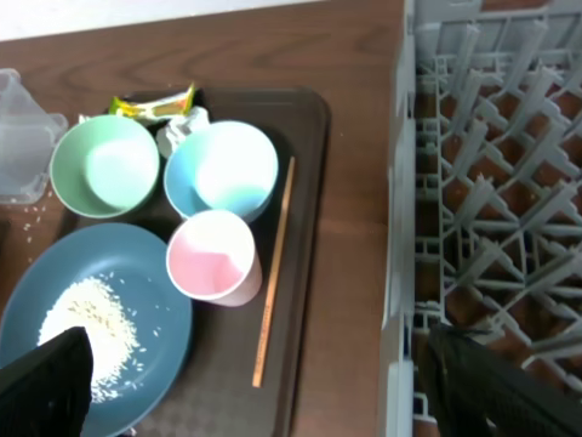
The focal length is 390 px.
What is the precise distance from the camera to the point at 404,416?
24.5 cm

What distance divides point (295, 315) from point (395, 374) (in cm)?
12.6

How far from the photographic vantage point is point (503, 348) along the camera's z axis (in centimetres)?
34.2

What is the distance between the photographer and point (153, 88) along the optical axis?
0.524 meters

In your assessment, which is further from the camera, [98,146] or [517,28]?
[98,146]

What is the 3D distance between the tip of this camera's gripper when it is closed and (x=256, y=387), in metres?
0.285

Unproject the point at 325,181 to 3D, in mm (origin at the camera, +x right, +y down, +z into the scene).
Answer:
(36, -40, 430)

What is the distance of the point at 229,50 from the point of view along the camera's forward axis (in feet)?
1.742

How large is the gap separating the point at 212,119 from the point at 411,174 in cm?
27.2

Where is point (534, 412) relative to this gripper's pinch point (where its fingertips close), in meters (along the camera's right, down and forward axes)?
(0.048, -0.004, -0.029)

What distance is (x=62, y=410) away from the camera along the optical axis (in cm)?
7.9

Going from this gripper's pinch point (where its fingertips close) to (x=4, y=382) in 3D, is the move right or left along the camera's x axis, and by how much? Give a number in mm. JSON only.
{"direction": "left", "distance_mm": 39}

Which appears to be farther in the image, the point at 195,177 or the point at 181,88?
the point at 181,88

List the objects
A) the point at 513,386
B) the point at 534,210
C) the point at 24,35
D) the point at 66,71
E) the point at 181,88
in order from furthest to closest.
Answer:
the point at 24,35
the point at 66,71
the point at 181,88
the point at 534,210
the point at 513,386

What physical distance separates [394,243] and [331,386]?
13.7 centimetres

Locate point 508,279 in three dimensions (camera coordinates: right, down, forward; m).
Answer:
(0.186, 0.053, 0.357)

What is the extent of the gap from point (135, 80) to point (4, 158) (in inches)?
7.94

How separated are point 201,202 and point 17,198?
0.264 m

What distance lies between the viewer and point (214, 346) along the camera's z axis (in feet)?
1.222

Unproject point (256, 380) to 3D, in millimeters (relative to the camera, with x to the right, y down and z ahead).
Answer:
(-32, 146, 353)

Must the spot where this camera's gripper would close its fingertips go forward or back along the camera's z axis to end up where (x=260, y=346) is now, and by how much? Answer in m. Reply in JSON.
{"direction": "forward", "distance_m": 0.269}

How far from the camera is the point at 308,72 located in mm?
495

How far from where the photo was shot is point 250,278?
0.329 meters

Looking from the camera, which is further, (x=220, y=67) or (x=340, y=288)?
(x=220, y=67)

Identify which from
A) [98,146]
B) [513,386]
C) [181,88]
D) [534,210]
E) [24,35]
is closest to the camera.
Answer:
[513,386]

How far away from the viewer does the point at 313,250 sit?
40.0cm

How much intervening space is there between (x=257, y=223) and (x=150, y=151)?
0.151 m
